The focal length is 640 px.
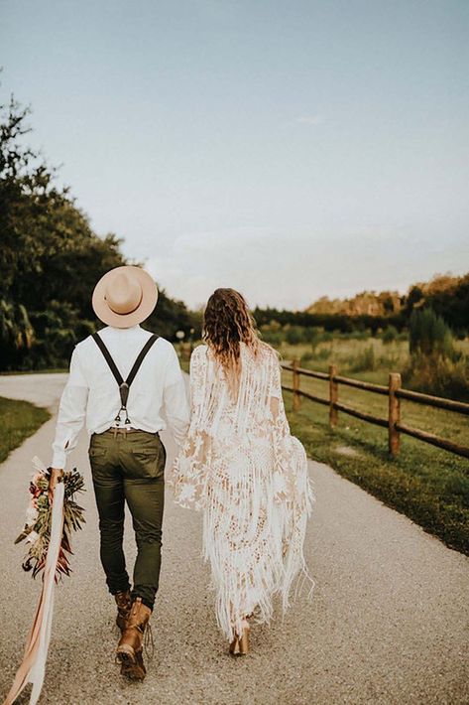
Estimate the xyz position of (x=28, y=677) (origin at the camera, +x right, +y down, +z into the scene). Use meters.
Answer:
(-0.90, 1.41, 2.79)

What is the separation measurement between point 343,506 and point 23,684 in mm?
4035

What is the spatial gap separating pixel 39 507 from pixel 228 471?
1003 millimetres

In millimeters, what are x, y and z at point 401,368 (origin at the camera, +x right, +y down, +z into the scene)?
(4196, 412, 16188)

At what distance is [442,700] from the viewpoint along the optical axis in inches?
111

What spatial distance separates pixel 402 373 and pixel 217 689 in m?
13.7

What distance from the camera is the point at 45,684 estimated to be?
3002mm

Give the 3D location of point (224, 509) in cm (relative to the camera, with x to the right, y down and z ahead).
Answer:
(-5, 85, 348)

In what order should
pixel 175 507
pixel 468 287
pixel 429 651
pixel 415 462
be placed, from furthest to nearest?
pixel 468 287, pixel 415 462, pixel 175 507, pixel 429 651

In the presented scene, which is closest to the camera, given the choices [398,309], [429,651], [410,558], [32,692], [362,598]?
[32,692]

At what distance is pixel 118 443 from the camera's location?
3.18 meters

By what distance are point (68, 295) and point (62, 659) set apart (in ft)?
129

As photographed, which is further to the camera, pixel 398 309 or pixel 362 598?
pixel 398 309

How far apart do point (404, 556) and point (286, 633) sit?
1.59m

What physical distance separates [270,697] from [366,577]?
1660 mm

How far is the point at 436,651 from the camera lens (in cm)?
326

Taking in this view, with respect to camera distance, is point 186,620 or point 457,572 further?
point 457,572

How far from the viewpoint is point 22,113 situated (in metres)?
17.1

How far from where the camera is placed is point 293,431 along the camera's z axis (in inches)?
457

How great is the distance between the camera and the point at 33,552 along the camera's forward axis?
3.27m

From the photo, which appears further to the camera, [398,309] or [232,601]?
[398,309]

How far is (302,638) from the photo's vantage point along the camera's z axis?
11.2ft

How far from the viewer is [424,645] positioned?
10.9ft
